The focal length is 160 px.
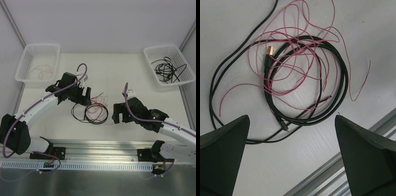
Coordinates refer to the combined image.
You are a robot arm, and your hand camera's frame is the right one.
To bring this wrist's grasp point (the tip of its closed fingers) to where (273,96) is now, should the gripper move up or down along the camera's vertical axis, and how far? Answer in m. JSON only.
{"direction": "up", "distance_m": 0.022}

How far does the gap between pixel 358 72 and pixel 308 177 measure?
232mm

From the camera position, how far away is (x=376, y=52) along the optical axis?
1.033 ft

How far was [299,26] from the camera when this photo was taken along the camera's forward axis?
25.1 cm

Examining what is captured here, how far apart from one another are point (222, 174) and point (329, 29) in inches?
10.15

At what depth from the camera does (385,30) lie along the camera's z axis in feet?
1.02

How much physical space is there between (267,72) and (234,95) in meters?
0.06

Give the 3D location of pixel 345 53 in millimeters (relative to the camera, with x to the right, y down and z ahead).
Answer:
(85, -80, 291)

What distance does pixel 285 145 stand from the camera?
0.946 ft

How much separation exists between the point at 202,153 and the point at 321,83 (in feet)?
0.75

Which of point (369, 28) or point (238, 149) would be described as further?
point (369, 28)

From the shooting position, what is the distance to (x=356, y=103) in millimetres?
325

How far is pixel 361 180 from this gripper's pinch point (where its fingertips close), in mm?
76

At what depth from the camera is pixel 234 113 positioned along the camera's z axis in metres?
0.24

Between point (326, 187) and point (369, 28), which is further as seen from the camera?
point (326, 187)

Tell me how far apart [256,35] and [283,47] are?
0.143ft

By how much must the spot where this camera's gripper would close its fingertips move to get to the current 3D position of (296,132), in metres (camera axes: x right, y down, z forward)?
(0.004, 0.042, 0.142)

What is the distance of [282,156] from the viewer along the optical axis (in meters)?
0.29

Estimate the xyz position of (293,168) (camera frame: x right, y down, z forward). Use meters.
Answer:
(-0.009, 0.136, 0.306)

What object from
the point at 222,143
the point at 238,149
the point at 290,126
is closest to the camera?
the point at 222,143

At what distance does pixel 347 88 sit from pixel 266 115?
0.16 meters

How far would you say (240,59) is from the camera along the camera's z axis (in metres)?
0.23

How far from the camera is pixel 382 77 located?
1.095 feet

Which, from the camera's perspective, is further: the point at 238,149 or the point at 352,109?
the point at 352,109

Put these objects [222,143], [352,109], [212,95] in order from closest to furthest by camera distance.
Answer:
1. [222,143]
2. [212,95]
3. [352,109]

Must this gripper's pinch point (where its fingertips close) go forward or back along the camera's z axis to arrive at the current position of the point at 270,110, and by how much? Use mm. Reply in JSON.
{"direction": "forward", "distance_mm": 114}

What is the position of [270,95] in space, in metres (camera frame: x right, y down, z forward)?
(-0.044, -0.003, 0.254)
